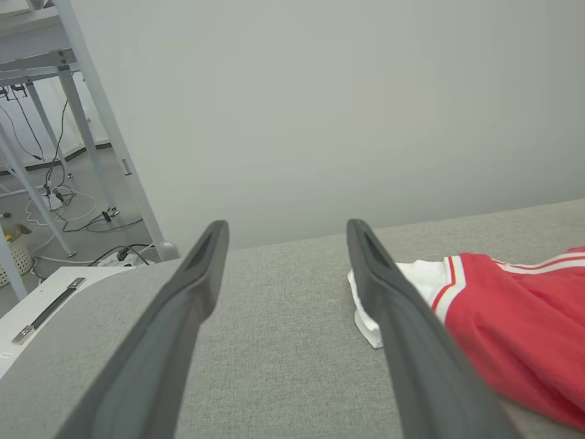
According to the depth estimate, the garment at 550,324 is 21.9 centimeters from the camera.
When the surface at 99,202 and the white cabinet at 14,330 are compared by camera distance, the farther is the surface at 99,202.
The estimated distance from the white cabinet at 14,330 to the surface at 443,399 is 86.6 centimeters.
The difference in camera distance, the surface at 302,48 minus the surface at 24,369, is 18.8 centimeters.
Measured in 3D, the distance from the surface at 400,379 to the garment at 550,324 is 22.7 centimeters.
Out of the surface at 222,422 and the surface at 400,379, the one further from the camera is the surface at 222,422.
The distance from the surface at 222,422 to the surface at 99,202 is 178.8 centimeters.
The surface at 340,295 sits 31.8 centimeters from the camera.
